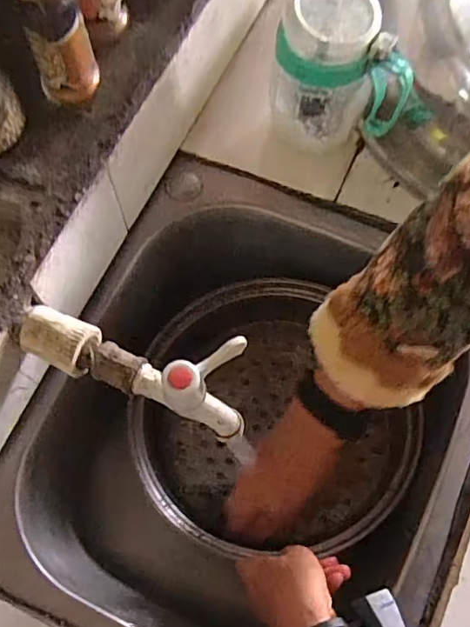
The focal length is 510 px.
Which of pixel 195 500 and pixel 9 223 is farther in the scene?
pixel 195 500

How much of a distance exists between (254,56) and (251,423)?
386 mm

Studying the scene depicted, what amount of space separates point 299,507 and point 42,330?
256 millimetres

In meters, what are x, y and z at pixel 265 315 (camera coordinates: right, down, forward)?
(0.033, 0.008, 0.577)

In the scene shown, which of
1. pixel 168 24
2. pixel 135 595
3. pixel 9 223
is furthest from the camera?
pixel 168 24

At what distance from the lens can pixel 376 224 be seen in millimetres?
489

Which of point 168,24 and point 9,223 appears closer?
point 9,223

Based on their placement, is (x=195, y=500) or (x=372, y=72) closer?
(x=372, y=72)

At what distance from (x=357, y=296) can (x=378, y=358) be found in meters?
0.04

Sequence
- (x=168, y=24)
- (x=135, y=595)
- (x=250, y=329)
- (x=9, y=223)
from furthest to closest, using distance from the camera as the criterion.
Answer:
1. (x=250, y=329)
2. (x=168, y=24)
3. (x=135, y=595)
4. (x=9, y=223)

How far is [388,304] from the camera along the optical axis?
34.2 centimetres

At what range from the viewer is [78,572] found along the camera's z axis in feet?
1.27

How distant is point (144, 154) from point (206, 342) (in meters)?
0.20

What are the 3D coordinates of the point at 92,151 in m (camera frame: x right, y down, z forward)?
(-0.104, -0.111, 0.402)

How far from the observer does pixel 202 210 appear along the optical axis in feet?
1.67

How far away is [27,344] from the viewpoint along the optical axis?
35.6 cm

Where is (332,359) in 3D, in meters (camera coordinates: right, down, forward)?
(0.070, 0.036, 0.370)

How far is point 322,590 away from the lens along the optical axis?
0.33 meters

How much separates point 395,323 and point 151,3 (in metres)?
0.32

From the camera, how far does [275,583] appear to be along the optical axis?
0.35 m

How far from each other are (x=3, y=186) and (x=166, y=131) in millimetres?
155

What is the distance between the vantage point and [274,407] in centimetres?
54.4

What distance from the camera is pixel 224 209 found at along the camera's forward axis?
1.668 feet
